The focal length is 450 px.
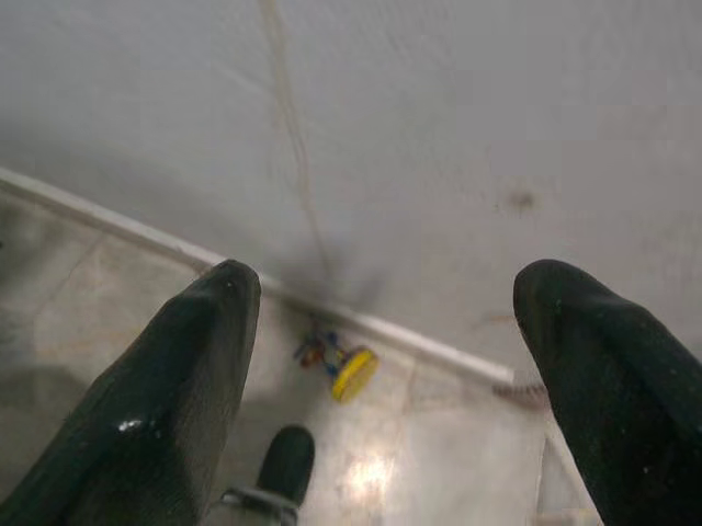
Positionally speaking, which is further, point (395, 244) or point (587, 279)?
point (395, 244)

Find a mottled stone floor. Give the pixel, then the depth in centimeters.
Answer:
[100,297], 72.2 centimeters

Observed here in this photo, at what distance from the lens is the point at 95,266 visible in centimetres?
73.8

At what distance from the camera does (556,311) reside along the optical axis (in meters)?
0.082

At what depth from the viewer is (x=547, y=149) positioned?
0.199m

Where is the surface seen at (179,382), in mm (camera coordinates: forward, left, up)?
(61, 24, -17)

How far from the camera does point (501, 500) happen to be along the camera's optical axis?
63.8 cm

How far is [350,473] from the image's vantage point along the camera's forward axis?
64.7 cm

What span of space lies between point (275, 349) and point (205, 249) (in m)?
0.188

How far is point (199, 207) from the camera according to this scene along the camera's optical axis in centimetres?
46.8

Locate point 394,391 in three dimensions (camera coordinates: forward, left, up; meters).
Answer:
(0.680, -0.066, -0.206)

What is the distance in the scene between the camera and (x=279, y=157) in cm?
29.9

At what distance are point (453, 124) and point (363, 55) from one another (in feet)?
0.172

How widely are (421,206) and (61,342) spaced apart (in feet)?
2.222

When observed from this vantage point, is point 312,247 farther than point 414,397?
No

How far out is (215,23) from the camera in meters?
0.207

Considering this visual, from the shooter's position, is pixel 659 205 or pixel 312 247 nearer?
pixel 659 205

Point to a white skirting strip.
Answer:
(132, 228)

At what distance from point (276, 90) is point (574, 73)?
14.4 cm
